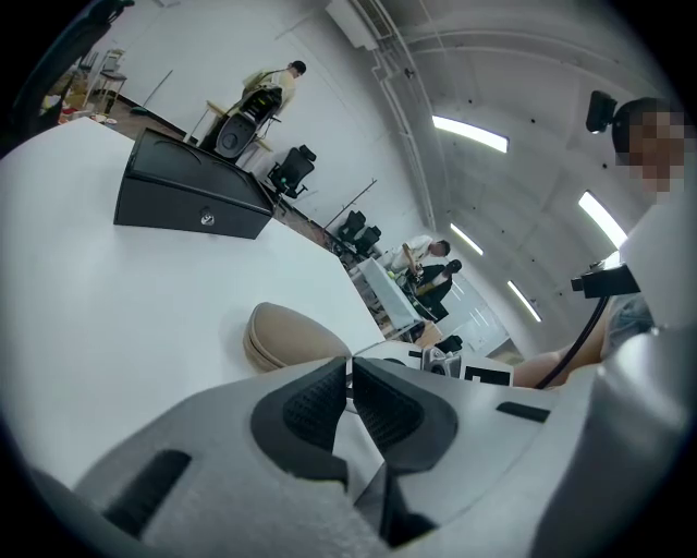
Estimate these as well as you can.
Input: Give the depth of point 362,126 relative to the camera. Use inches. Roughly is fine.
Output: 97 inches.
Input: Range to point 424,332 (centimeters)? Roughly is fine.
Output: 369 centimeters.
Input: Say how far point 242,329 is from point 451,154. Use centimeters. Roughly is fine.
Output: 458 centimeters.
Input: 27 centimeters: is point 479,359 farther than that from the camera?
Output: No.
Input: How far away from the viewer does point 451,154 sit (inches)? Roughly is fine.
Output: 111 inches.
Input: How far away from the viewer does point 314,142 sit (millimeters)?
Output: 2391 millimeters.
